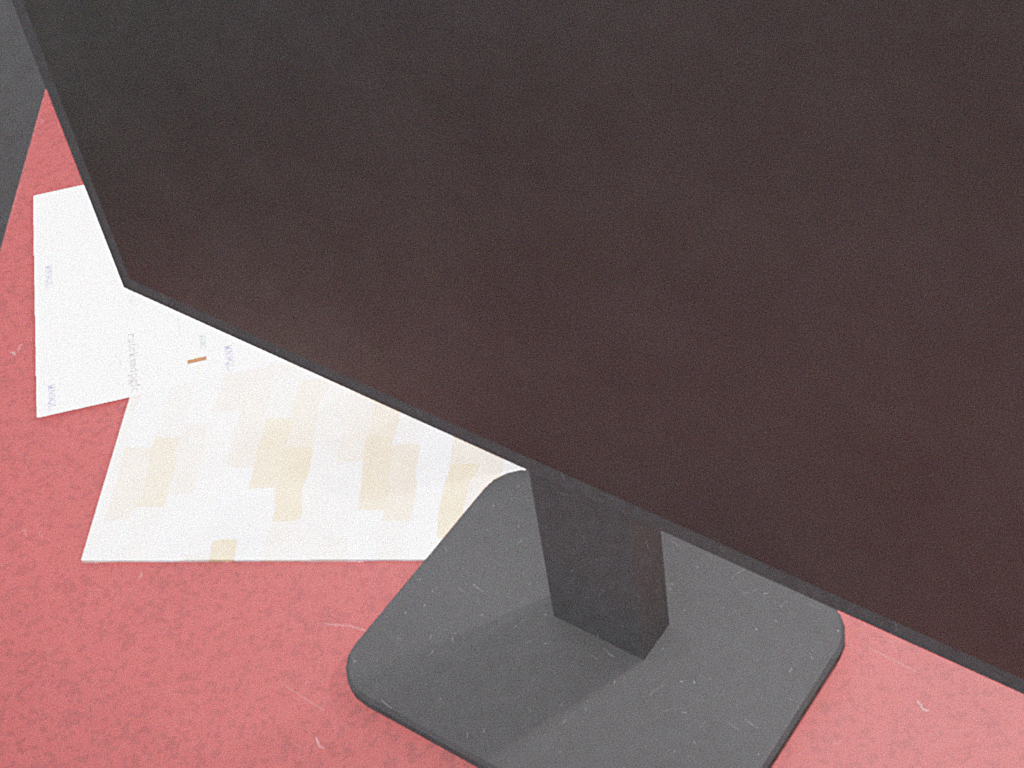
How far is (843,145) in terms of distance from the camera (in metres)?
0.57

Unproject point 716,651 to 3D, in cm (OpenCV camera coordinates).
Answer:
(10.4, 13.5, 90.6)

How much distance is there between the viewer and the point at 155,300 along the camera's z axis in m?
0.93

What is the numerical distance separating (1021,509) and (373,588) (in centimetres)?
42.7

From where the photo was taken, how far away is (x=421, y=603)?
0.95 meters

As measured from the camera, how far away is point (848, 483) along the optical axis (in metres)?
0.69

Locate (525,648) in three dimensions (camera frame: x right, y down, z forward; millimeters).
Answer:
(7, 136, 921)

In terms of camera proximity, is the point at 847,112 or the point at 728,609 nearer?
the point at 847,112

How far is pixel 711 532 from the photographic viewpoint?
769mm

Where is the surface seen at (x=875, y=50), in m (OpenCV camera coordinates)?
(0.108, -0.100, 0.534)

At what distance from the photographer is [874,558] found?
2.336 ft

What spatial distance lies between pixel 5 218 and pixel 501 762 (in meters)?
1.72

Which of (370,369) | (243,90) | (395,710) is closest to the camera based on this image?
(243,90)

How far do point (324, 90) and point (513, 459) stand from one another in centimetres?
20.4

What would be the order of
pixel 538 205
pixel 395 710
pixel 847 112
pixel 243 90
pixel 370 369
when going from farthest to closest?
1. pixel 395 710
2. pixel 370 369
3. pixel 243 90
4. pixel 538 205
5. pixel 847 112

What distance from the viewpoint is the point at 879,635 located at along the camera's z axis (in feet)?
3.00

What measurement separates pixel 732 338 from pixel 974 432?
9.7 cm

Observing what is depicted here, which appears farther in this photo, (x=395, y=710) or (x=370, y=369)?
(x=395, y=710)

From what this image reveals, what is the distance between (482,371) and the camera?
2.586 ft

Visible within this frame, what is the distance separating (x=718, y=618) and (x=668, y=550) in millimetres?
51

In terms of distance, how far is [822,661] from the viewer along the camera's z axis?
2.935ft

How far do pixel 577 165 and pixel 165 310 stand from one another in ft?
1.78

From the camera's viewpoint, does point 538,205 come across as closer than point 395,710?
Yes
